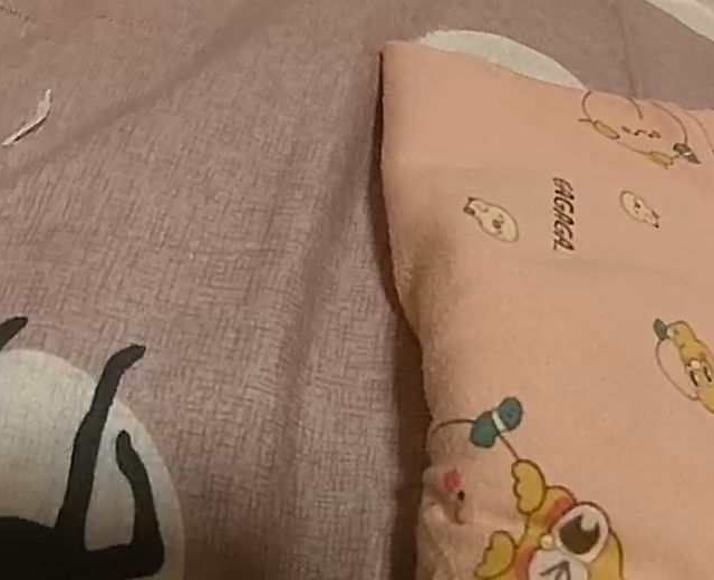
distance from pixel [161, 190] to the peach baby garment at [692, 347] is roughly 119mm
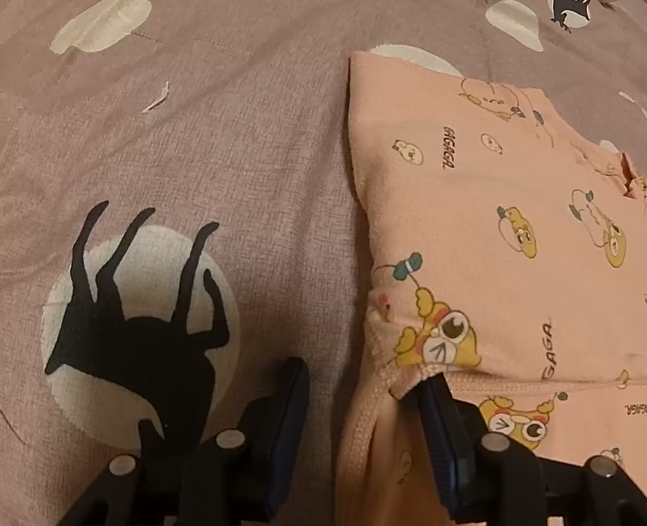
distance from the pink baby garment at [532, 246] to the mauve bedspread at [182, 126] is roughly 145mm
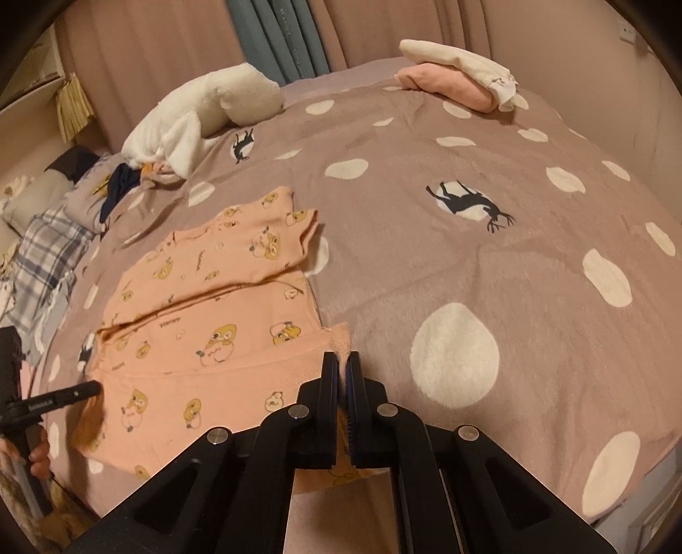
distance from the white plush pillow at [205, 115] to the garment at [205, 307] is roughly 546mm
